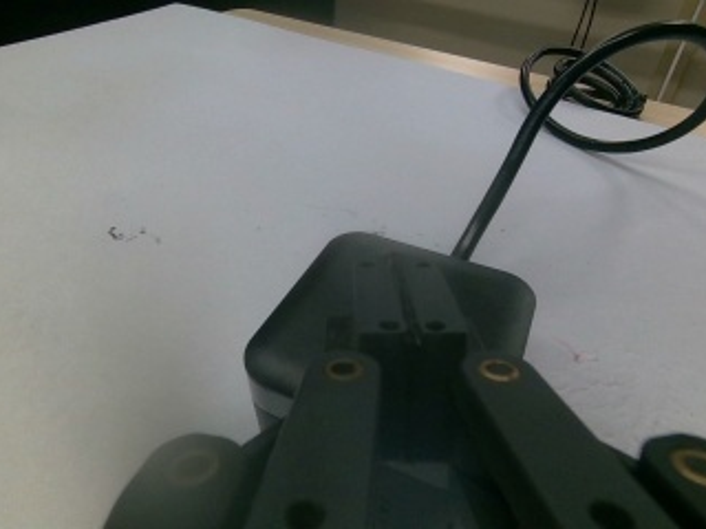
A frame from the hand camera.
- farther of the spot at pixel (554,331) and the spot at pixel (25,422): spot at pixel (554,331)
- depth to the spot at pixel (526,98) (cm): 34.6
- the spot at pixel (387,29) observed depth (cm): 162.3
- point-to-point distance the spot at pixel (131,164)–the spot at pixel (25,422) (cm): 17.3
